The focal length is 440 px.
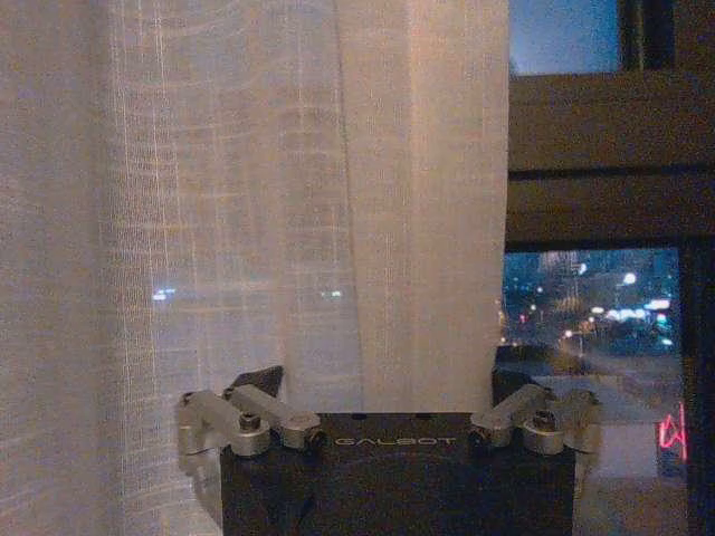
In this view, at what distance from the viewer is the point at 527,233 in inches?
12.20

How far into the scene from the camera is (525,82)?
11.58 inches

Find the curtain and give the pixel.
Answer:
(279, 200)

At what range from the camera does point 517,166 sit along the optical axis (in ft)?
1.004
